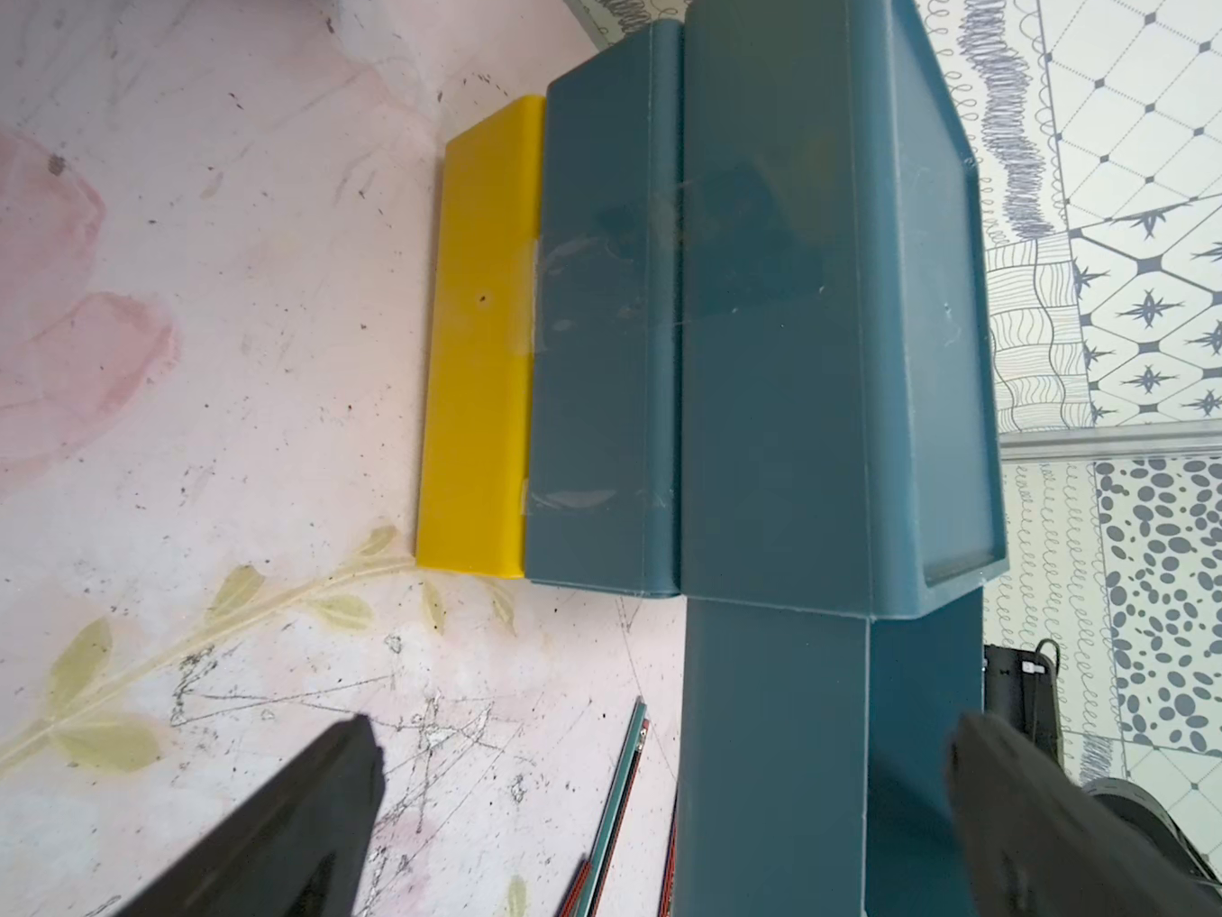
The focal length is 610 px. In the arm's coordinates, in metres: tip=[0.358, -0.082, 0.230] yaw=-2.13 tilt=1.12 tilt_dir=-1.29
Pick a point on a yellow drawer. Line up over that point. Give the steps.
Yellow drawer: at (480, 332)
Where the gripper would land: (185, 664)
Error right in the image: about 0.070 m
Error up in the image: about 0.128 m
Image right, in the arm's axes = (cos(yaw), sin(yaw)) = (cos(-2.13), sin(-2.13)) = (-0.531, -0.848)
Image up, in the arm's axes = (-sin(yaw), cos(yaw)) = (0.848, -0.531)
Move = error right * image right + error up * image up = 0.070 * (-0.531, -0.848) + 0.128 * (0.848, -0.531) = (0.071, -0.127) m
Target = tip + move = (0.358, -0.082) + (0.071, -0.127) = (0.429, -0.209) m
Length of the move = sqrt(0.071^2 + (-0.127)^2) = 0.145 m
Already lined up (within 0.02 m)? 0.145 >= 0.02, so no
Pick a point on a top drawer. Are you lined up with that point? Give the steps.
Top drawer: at (777, 773)
Where the gripper would land: (185, 664)
Error right in the image: about 0.088 m
Error up in the image: about -0.024 m
Image right, in the arm's axes = (cos(yaw), sin(yaw)) = (cos(-2.13), sin(-2.13)) = (-0.531, -0.848)
Image up, in the arm's axes = (-sin(yaw), cos(yaw)) = (0.848, -0.531)
Move = error right * image right + error up * image up = 0.088 * (-0.531, -0.848) + (-0.024) * (0.848, -0.531) = (-0.067, -0.062) m
Target = tip + move = (0.358, -0.082) + (-0.067, -0.062) = (0.291, -0.144) m
Length of the move = sqrt((-0.067)^2 + (-0.062)^2) = 0.091 m
Lined up (within 0.02 m)? 0.091 >= 0.02, so no
